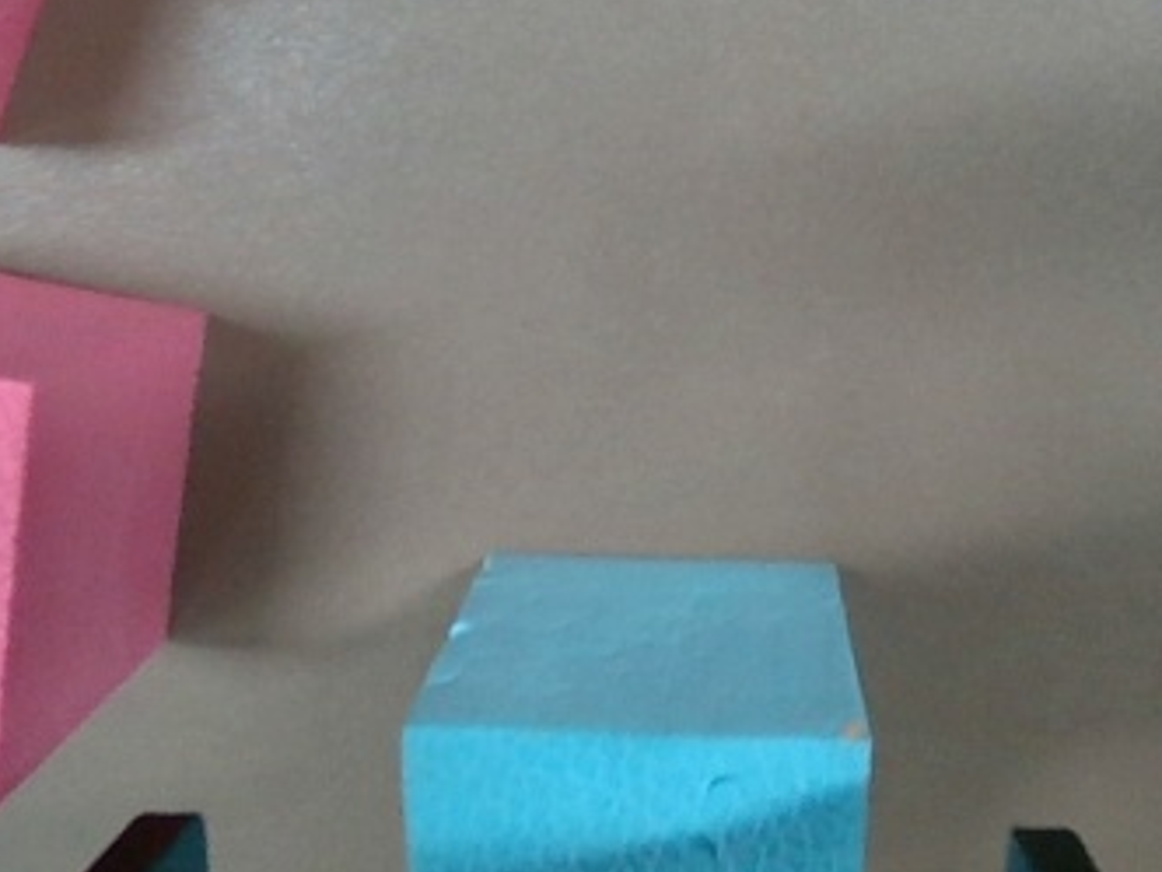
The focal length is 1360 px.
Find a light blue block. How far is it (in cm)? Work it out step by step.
Location: (638, 842)
Endpoints: (409, 840), (867, 853)
Size in the image = sqrt((867 - 409)^2 + (853 - 840)^2) = 458 px
True size: about 5.7 cm
Distance from the camera = focal length * true size / size in the image = 1360 * 5.7 / 458 = 16.9 cm
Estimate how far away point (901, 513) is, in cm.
22.5
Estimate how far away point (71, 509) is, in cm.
18.2
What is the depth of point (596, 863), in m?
0.17
